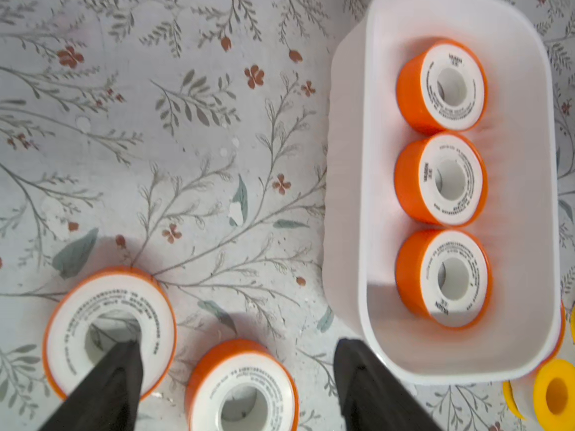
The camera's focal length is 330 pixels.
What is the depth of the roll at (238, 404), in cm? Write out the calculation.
True size ~ 7.1 cm
Edge pixels: (185, 404), (298, 404)
Size in the image = 298 - 185 = 113 px
Distance = focal length * true size / size in the image = 330 * 7.1 / 113 = 20.7 cm
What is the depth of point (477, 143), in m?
0.282
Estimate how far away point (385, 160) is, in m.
0.270
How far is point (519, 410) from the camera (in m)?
0.284
